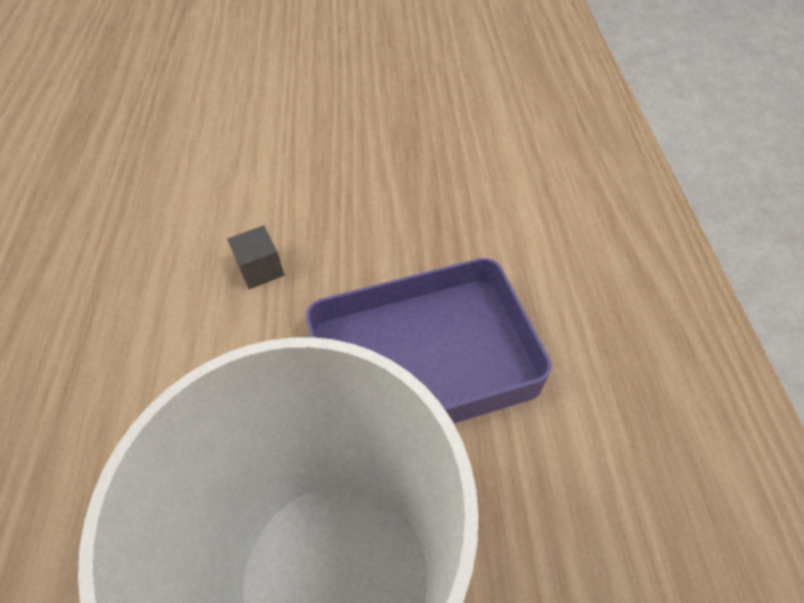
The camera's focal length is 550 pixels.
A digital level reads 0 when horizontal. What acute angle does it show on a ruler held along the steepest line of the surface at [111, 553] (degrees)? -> 89 degrees
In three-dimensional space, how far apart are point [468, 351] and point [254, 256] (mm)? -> 129 millimeters
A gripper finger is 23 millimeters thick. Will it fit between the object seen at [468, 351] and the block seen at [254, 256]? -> yep
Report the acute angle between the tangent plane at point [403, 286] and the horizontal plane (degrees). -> 89 degrees
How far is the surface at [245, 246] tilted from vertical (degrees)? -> 90 degrees
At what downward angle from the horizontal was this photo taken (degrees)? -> 55 degrees
